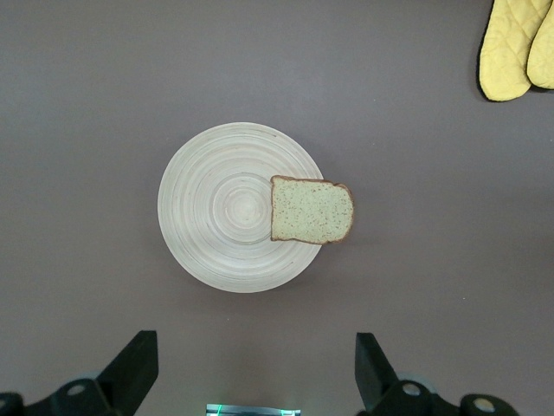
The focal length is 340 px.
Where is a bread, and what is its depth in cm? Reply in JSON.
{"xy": [312, 208], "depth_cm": 56.5}
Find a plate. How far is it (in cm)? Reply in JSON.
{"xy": [214, 197], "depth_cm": 60.7}
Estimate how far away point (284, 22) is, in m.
0.562
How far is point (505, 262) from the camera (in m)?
0.630
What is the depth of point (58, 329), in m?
0.666
